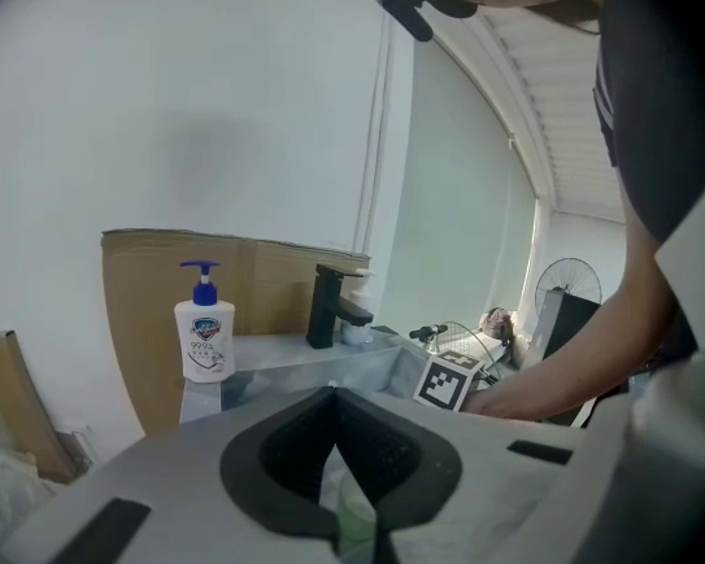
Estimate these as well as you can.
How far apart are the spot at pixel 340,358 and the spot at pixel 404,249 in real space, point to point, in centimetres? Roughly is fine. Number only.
75
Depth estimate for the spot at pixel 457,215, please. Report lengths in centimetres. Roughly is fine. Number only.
119
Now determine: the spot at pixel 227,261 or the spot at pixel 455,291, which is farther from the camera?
spot at pixel 455,291
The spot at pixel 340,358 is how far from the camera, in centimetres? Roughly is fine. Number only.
37
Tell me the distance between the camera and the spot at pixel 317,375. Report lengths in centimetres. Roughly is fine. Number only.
35
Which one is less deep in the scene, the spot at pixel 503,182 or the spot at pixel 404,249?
spot at pixel 404,249
